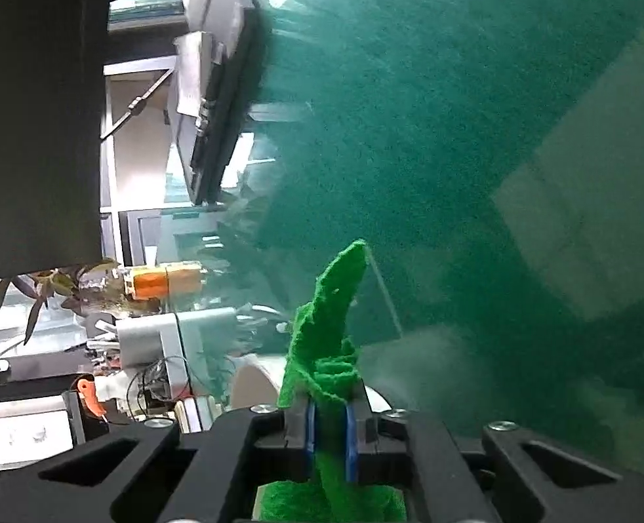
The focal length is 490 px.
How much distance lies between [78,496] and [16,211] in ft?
1.596

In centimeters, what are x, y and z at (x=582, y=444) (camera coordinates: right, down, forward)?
(8.1, 5.6, 12.9)

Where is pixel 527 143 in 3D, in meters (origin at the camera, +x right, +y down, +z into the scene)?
(0.065, -0.038, 0.142)

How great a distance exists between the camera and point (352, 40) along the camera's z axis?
0.223m

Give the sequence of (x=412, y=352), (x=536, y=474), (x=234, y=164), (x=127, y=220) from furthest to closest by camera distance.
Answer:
1. (x=127, y=220)
2. (x=234, y=164)
3. (x=412, y=352)
4. (x=536, y=474)

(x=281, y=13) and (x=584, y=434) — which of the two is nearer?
(x=584, y=434)

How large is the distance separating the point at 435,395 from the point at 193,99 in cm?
35.1

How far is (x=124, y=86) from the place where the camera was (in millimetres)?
2051

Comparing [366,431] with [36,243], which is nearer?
[366,431]

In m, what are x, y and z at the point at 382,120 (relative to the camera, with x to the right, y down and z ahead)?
(0.027, -0.063, 0.210)

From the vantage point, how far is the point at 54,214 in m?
0.474

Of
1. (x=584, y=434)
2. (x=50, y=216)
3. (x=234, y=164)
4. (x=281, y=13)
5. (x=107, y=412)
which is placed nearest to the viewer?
(x=584, y=434)

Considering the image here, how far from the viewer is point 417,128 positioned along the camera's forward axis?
0.619 ft

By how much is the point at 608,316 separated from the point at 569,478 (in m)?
0.064

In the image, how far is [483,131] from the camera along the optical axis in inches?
6.20

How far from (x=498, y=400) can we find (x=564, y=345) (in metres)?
0.038

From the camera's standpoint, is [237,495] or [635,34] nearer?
[237,495]

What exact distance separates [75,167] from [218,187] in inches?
5.98

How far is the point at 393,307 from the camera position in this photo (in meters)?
0.216

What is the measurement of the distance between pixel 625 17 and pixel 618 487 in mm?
117

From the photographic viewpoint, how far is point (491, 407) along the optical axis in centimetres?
16.5

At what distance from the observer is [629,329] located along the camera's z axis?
11.4cm

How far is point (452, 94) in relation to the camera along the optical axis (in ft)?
0.554
